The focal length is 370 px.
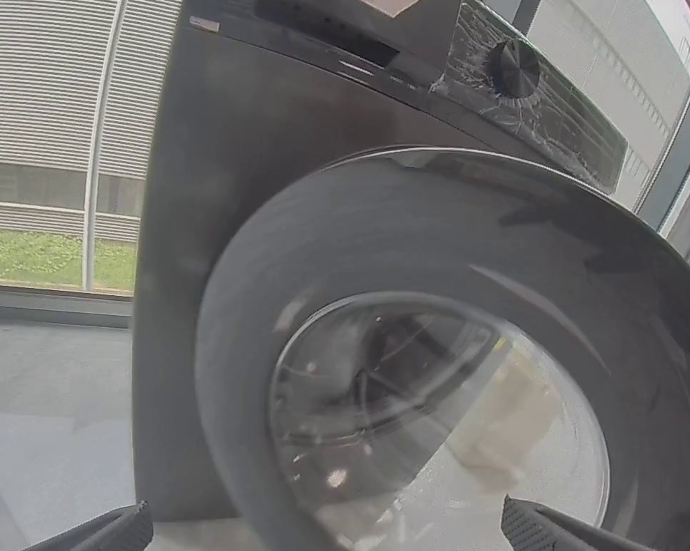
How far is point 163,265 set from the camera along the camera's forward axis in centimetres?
31.2

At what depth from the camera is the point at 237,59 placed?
9.98 inches

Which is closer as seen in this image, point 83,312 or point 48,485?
point 48,485

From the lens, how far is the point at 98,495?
511 mm

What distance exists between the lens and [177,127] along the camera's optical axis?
0.262m

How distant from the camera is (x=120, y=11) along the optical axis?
2.120 feet

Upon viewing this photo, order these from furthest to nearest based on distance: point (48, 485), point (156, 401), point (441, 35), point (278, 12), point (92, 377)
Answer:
point (92, 377), point (48, 485), point (156, 401), point (441, 35), point (278, 12)

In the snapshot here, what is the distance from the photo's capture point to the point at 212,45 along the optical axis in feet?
0.793

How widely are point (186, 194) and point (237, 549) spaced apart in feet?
1.977

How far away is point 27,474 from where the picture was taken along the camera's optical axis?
1.557 feet

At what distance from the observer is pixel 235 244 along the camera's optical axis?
0.974 feet

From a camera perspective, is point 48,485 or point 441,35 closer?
point 441,35

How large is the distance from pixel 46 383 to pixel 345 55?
89.0cm

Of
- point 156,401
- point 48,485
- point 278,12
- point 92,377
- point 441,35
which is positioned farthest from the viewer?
point 92,377

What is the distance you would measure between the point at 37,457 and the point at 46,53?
2.836 ft

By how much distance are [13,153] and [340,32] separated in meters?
0.887

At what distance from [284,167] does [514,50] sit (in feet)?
0.847

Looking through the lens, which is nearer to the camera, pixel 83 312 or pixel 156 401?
pixel 156 401

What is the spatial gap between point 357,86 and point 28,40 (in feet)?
2.773

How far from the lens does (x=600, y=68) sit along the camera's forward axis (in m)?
1.110

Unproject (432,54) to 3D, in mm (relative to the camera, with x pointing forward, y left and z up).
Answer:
(297, -76, 192)

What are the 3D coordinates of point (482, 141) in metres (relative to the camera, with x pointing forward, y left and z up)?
(0.369, -0.142, 0.141)

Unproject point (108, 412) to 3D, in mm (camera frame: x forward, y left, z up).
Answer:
(678, 516, -290)
